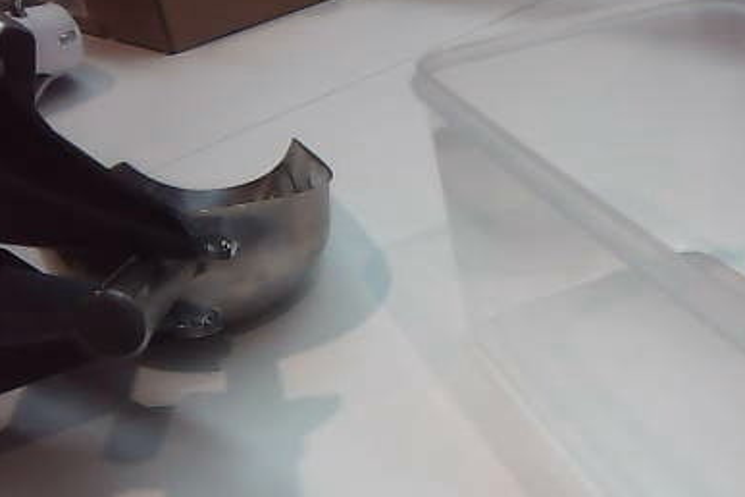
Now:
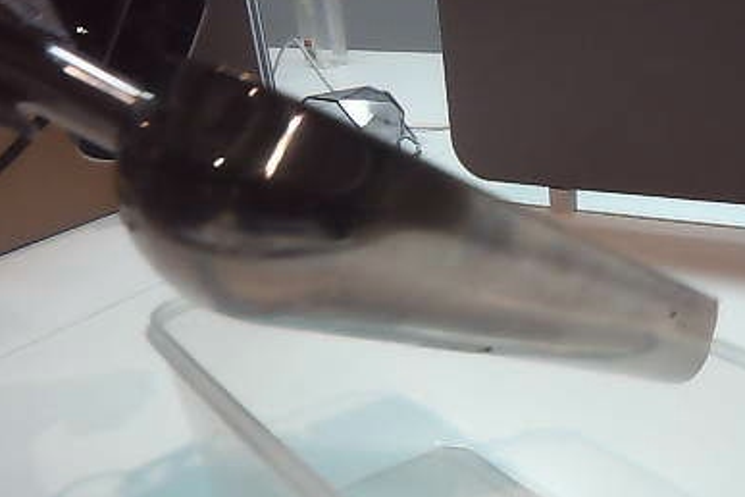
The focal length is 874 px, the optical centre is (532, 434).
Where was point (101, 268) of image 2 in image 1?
[313, 55]
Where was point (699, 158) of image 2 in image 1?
out of view
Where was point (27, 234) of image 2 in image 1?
[241, 17]
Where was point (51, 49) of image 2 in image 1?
moved
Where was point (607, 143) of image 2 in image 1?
out of view
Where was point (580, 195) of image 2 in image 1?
out of view
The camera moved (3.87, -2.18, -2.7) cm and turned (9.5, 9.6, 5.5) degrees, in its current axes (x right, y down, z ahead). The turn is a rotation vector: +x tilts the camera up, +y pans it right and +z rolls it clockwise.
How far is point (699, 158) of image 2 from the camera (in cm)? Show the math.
Same point in image 1: out of view, so can't triangulate
Depth by eye ≈ 65.1 cm
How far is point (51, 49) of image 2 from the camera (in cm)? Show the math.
Same point in image 1: it moved, so can't triangulate
Depth by eye ≈ 20.2 cm
